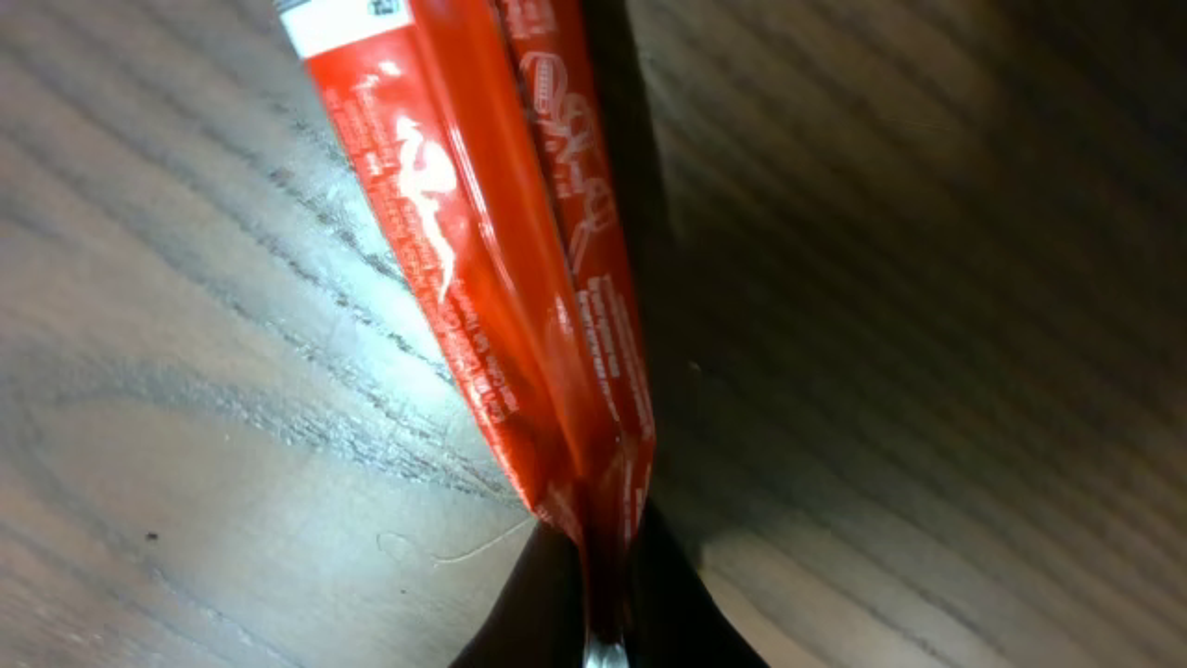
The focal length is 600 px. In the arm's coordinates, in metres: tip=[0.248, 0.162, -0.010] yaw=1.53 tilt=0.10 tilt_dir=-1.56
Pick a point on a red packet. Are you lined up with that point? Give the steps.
Red packet: at (451, 77)
Where the gripper would land: (586, 552)
Gap right in the image ≈ -0.015 m
Gap up in the image ≈ 0.069 m
Image right, in the arm's axes = (cos(yaw), sin(yaw)) = (cos(1.53), sin(1.53)) = (0.041, 0.999)
Image up, in the arm's axes = (-sin(yaw), cos(yaw)) = (-0.999, 0.041)
Move = gap right × image right + gap up × image up = -0.015 × (0.041, 0.999) + 0.069 × (-0.999, 0.041) = (-0.070, -0.012) m
Goal = tip + move = (0.248, 0.162) + (-0.070, -0.012) = (0.178, 0.150) m
Distance to move = √((-0.070)² + (-0.012)²) = 0.071 m
Lined up (within 0.02 m)? 0.071 ≥ 0.02, so no
